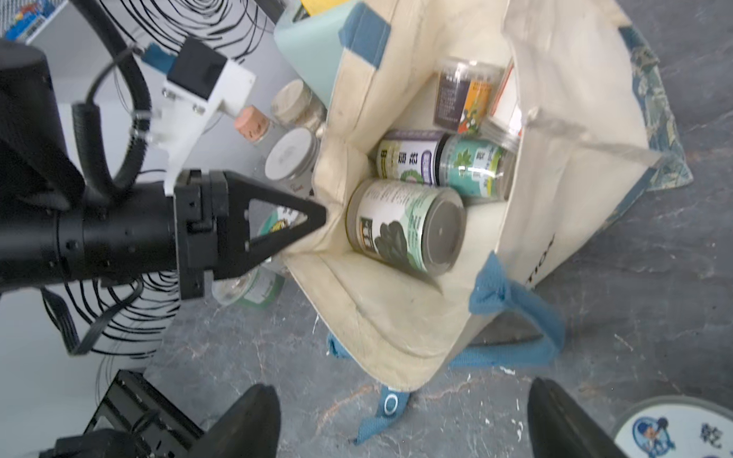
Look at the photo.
Which is further into the scene, the point at (84, 372) or the point at (413, 70)? the point at (84, 372)
Where along the depth axis is the point at (709, 178), counting from the camera? Give it in centimetres. roughly 26.8 cm
how far away is the point at (702, 28) from the camera in this shot
Give it in centimetres. roughly 31.9 cm
